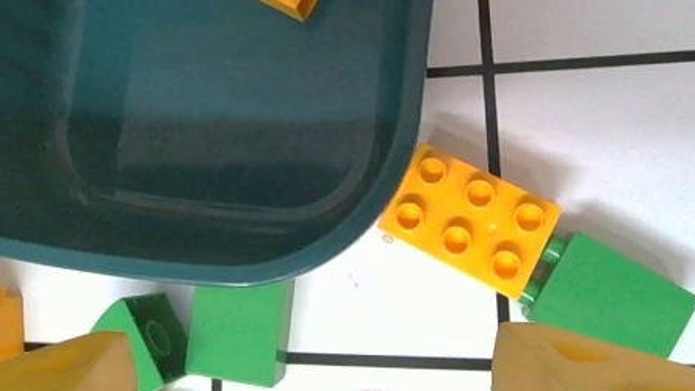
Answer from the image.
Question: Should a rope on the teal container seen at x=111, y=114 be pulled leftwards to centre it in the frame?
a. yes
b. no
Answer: b

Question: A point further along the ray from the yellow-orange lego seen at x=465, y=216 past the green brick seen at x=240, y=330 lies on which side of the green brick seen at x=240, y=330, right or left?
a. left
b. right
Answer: a

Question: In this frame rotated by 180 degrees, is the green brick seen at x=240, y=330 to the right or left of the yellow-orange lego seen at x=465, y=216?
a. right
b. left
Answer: a

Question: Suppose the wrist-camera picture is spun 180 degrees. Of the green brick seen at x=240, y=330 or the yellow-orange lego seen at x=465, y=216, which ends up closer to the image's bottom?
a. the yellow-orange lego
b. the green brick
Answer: a

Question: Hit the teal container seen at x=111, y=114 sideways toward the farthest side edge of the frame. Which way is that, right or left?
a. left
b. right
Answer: b

